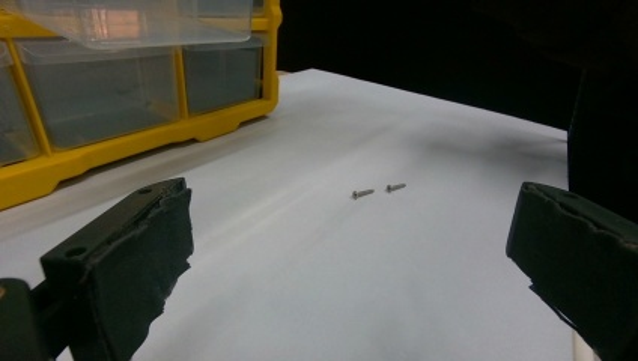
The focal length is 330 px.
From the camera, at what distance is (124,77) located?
276mm

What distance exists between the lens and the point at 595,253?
0.207 ft

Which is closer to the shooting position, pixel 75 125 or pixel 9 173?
pixel 9 173

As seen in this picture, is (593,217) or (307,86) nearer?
(593,217)

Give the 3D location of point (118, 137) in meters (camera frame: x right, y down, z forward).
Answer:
(-0.179, -0.039, 0.289)

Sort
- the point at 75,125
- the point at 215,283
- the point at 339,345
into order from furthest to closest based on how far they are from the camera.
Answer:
1. the point at 75,125
2. the point at 215,283
3. the point at 339,345

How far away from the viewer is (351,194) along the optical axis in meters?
0.290

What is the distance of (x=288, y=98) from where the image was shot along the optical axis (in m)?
0.518

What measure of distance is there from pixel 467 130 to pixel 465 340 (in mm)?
359

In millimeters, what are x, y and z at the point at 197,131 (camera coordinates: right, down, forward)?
(-127, -52, 342)

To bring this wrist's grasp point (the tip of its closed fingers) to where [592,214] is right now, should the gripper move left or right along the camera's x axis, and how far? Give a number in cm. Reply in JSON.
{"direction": "right", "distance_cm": 4.7}

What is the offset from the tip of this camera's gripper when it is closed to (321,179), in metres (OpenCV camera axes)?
(-0.008, -0.008, 0.194)

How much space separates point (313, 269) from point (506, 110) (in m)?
0.555

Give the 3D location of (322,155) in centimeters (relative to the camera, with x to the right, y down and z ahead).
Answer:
(0.4, -2.7, 35.3)

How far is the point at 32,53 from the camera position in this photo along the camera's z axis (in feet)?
0.722

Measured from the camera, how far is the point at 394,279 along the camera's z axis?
0.207m

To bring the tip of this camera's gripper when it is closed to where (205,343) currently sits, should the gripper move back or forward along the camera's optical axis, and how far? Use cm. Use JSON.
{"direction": "forward", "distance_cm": 4.3}

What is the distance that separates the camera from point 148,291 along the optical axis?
70 millimetres

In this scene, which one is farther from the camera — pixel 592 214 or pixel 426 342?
pixel 426 342

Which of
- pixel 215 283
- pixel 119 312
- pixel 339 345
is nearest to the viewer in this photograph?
pixel 119 312

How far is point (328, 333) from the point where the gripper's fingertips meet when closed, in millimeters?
90

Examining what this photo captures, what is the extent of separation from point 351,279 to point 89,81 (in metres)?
0.250

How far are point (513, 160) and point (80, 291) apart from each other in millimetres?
434

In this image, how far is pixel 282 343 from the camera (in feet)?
0.529

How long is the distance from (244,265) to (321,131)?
0.242m

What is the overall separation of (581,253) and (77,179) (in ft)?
1.067

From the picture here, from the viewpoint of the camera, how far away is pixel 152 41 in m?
0.197
